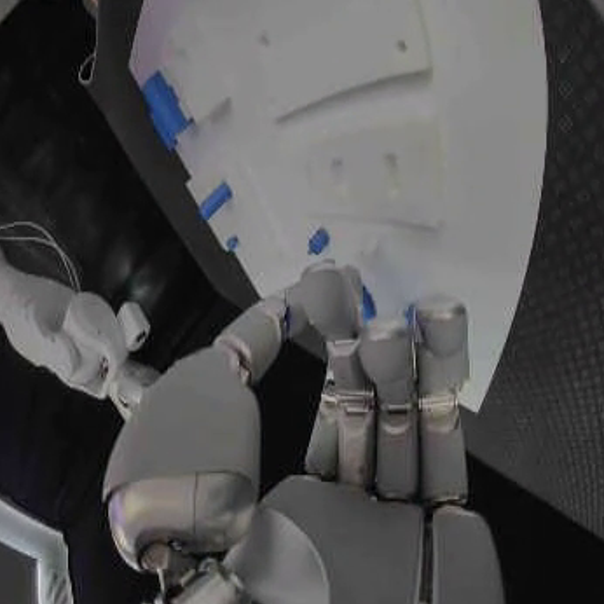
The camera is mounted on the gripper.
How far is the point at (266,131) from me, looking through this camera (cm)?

~16 centimeters

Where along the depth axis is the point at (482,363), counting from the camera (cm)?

~15 centimeters

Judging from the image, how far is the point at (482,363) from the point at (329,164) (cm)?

~16 centimeters

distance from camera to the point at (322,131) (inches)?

~5 inches

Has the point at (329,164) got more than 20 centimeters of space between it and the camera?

nope

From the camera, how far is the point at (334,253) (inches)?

~8 inches

